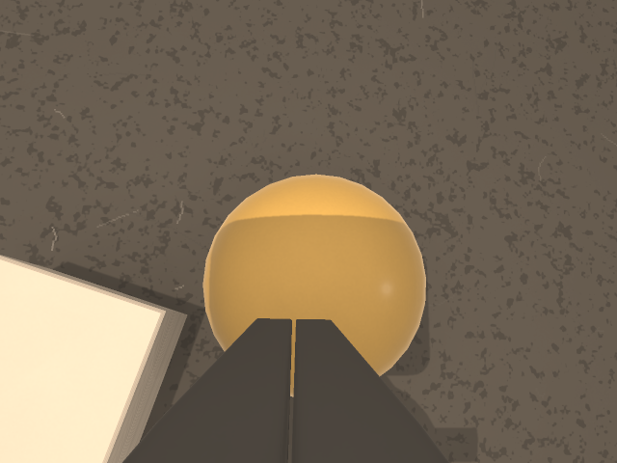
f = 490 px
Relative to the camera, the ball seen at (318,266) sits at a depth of 11.8 cm.
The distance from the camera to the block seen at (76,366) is 12.3 cm.
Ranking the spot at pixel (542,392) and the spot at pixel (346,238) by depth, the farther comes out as the spot at pixel (542,392).
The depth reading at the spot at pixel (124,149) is 18.5 cm.
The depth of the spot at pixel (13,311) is 12.4 cm.
